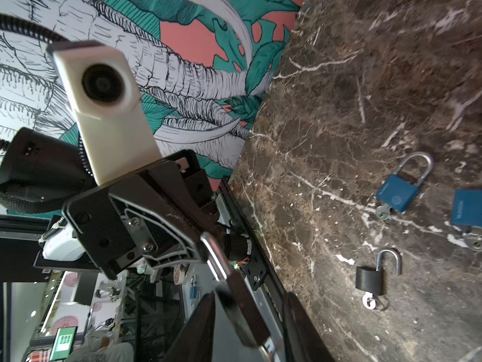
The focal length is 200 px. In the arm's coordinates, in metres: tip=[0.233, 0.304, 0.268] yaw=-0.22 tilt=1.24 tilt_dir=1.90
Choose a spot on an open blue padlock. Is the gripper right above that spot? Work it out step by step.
Open blue padlock: at (481, 210)
Going straight down, the gripper lands at: (244, 303)
Offset right in the picture ≈ 0.063 m
Offset up in the picture ≈ 0.074 m
Picture right, in the arm's axes = (cos(yaw), sin(yaw)) = (cos(-0.22), sin(-0.22)) = (0.976, -0.218)
Picture up, in the arm's axes = (-sin(yaw), cos(yaw)) = (0.218, 0.976)
Move = offset right × picture right + offset up × picture up = 0.063 × (0.976, -0.218) + 0.074 × (0.218, 0.976) = (0.078, 0.058) m
Goal = tip + move = (0.233, 0.304) + (0.078, 0.058) = (0.311, 0.362) m
Distance to move = √(0.078² + 0.058²) = 0.097 m
Lined up (within 0.02 m)? 0.097 ≥ 0.02, so no
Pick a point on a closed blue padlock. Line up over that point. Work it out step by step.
Closed blue padlock: at (398, 191)
Going straight down, the gripper lands at: (244, 303)
Offset right in the picture ≈ 0.005 m
Offset up in the picture ≈ 0.117 m
Picture right, in the arm's axes = (cos(yaw), sin(yaw)) = (cos(-0.22), sin(-0.22)) = (0.976, -0.218)
Picture up, in the arm's axes = (-sin(yaw), cos(yaw)) = (0.218, 0.976)
Move = offset right × picture right + offset up × picture up = 0.005 × (0.976, -0.218) + 0.117 × (0.218, 0.976) = (0.030, 0.113) m
Goal = tip + move = (0.233, 0.304) + (0.030, 0.113) = (0.263, 0.417) m
Distance to move = √(0.030² + 0.113²) = 0.117 m
Lined up already (within 0.02 m)? 0.117 ≥ 0.02, so no
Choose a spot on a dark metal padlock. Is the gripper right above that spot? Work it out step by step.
Dark metal padlock: at (241, 304)
Going straight down, the gripper lands at: (244, 303)
Offset right in the picture ≈ 0.005 m
Offset up in the picture ≈ 0.000 m
Picture right, in the arm's axes = (cos(yaw), sin(yaw)) = (cos(-0.22), sin(-0.22)) = (0.976, -0.218)
Picture up, in the arm's axes = (-sin(yaw), cos(yaw)) = (0.218, 0.976)
Move = offset right × picture right + offset up × picture up = 0.005 × (0.976, -0.218) + 0.000 × (0.218, 0.976) = (0.005, -0.001) m
Goal = tip + move = (0.233, 0.304) + (0.005, -0.001) = (0.238, 0.303) m
Distance to move = √(0.005² + (-0.001)²) = 0.005 m
Lined up (within 0.02 m)? 0.005 < 0.02, so yes
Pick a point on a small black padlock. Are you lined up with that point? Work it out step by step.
Small black padlock: at (369, 279)
Going straight down, the gripper lands at: (244, 303)
Offset right in the picture ≈ -0.063 m, ignoring height (the point only appears right of the landing spot because of the viewpoint)
Offset up in the picture ≈ 0.023 m
Picture right, in the arm's axes = (cos(yaw), sin(yaw)) = (cos(-0.22), sin(-0.22)) = (0.976, -0.218)
Picture up, in the arm's axes = (-sin(yaw), cos(yaw)) = (0.218, 0.976)
Move = offset right × picture right + offset up × picture up = -0.063 × (0.976, -0.218) + 0.023 × (0.218, 0.976) = (-0.056, 0.036) m
Goal = tip + move = (0.233, 0.304) + (-0.056, 0.036) = (0.177, 0.340) m
Distance to move = √((-0.056)² + 0.036²) = 0.067 m
Lined up (within 0.02 m)? 0.067 ≥ 0.02, so no
